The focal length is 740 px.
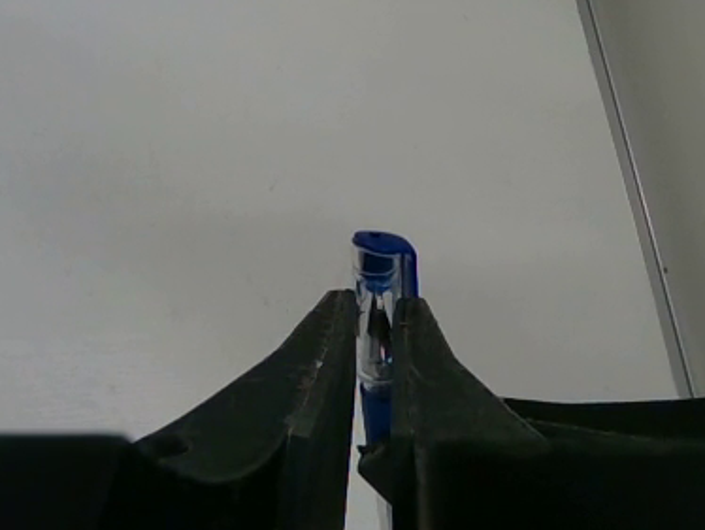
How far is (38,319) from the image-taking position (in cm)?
33.9

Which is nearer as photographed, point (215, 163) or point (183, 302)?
point (183, 302)

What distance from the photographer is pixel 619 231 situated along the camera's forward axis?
2.125 ft

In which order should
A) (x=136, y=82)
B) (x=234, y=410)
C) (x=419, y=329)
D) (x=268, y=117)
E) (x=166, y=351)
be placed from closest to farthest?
(x=234, y=410) → (x=419, y=329) → (x=166, y=351) → (x=136, y=82) → (x=268, y=117)

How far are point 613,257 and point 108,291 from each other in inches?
17.21

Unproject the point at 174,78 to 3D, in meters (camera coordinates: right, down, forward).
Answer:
(-0.099, -0.104, 0.413)

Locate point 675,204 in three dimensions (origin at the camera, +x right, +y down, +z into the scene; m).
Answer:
(0.339, -0.063, 0.747)

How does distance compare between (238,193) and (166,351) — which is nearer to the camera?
(166,351)

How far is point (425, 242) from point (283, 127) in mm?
123

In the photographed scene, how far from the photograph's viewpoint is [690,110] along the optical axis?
73.3cm

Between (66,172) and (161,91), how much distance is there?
2.90 inches

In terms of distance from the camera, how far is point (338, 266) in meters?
0.448

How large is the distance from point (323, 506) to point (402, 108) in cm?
43.9

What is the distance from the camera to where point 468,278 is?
513 millimetres

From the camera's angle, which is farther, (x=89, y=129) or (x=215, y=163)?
(x=215, y=163)

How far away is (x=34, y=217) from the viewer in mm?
349

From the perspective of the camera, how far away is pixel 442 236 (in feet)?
1.668

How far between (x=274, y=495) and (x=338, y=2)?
0.484m

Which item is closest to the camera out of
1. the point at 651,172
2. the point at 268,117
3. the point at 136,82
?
the point at 136,82

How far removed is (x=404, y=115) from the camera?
518 mm

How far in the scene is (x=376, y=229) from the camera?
18.65 inches

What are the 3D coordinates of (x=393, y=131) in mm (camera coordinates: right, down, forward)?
(28, -93, 506)

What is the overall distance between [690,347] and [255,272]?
1.698 feet
